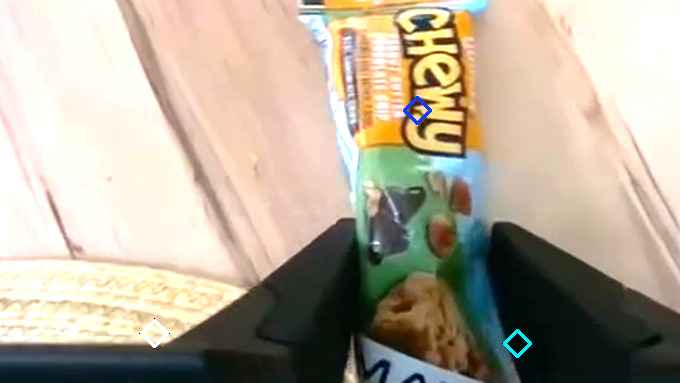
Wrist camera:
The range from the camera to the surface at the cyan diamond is nine centimetres.
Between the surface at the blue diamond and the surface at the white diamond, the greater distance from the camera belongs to the surface at the white diamond.
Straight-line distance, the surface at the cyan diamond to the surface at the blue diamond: five centimetres.
